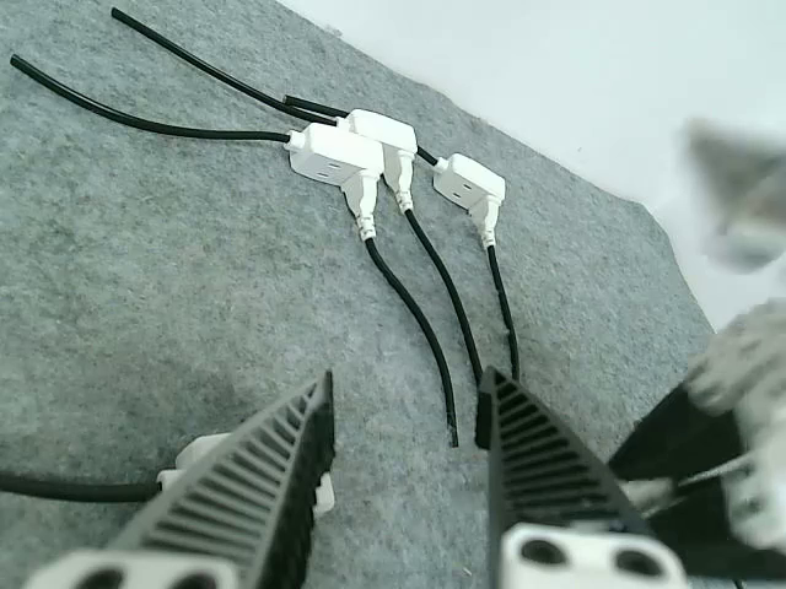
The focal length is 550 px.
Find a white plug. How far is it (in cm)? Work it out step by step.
Pixel: (464, 183)
Endpoints: (461, 206), (498, 175)
Size in pixels = sqrt((498 - 461)^2 + (206 - 175)^2) = 48 px
Real size: about 3.6 cm
Distance = focal length * real size / size in pixels = 550 * 3.6 / 48 = 41.2 cm
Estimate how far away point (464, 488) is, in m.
0.267
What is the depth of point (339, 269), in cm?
29.8
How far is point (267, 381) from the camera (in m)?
0.231
